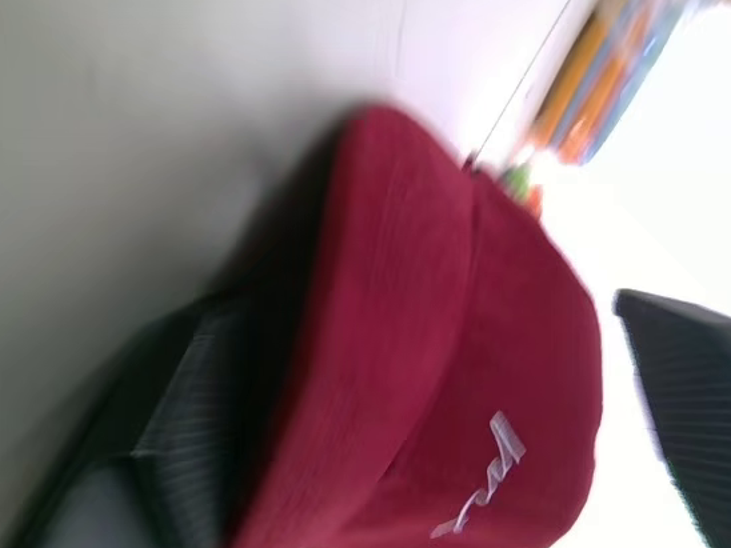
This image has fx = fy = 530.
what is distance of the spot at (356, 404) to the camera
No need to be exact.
Approximately 0.08m.
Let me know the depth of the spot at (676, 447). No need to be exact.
Approximately 0.08m.
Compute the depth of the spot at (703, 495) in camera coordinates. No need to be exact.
Approximately 0.07m.
